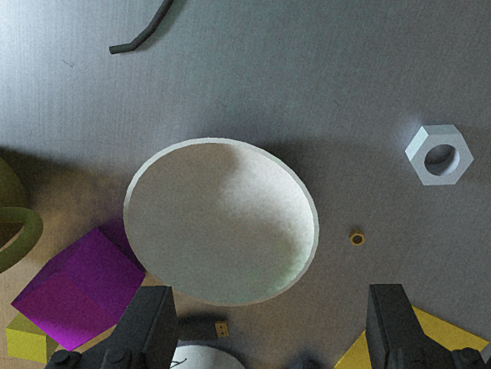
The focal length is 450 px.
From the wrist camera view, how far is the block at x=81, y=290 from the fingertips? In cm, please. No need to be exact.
18cm
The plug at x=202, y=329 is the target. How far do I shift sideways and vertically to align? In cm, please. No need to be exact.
left: 6cm and down: 15cm
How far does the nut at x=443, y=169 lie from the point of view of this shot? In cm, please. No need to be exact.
28cm
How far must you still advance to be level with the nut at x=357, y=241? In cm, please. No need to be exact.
14cm
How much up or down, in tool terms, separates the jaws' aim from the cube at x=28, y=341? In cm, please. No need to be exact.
down: 14cm
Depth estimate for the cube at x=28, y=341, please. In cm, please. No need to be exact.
33cm
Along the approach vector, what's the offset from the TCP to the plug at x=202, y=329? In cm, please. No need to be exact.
14cm
